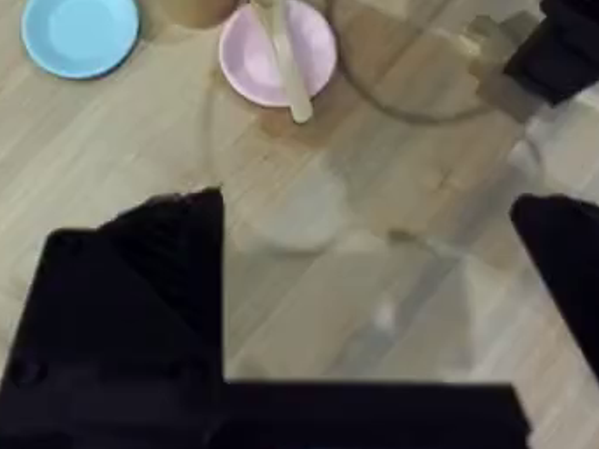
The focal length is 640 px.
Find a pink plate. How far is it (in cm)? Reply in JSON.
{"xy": [248, 60], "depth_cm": 43.6}
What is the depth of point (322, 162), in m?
0.423
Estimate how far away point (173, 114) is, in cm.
43.2
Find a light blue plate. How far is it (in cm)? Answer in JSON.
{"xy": [79, 14], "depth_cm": 44.5}
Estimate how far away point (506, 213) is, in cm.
41.5
